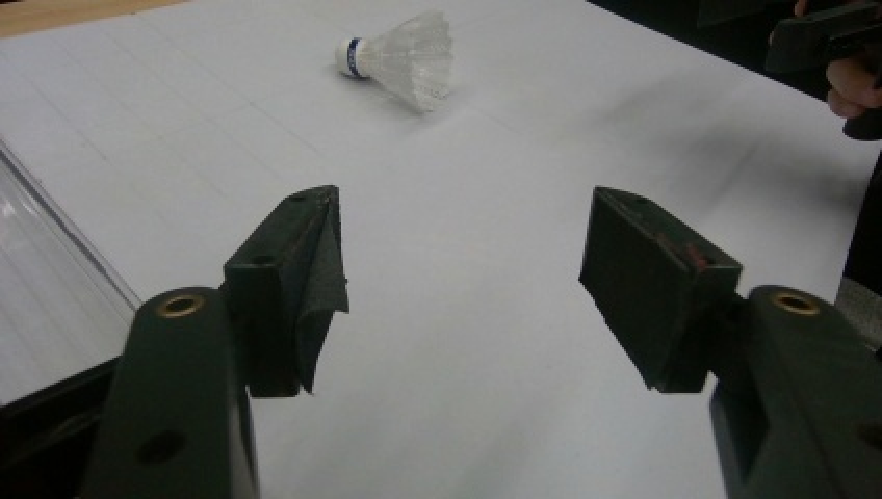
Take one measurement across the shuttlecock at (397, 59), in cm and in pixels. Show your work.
Physical size ≈ 5.0 cm
Edge pixels: (388, 32), (415, 108)
Size in pixels = √((415 - 388)² + (108 - 32)²) = 81 px
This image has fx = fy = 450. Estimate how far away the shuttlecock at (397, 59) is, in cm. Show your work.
Depth = focal length × physical size / size in pixels = 450 × 5.0 / 81 = 27.8 cm
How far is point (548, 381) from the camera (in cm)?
19.5
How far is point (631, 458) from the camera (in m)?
0.178
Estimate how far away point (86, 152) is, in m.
0.243
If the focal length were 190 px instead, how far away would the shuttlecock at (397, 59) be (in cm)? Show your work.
Depth = focal length × physical size / size in pixels = 190 × 5.0 / 81 = 11.7 cm
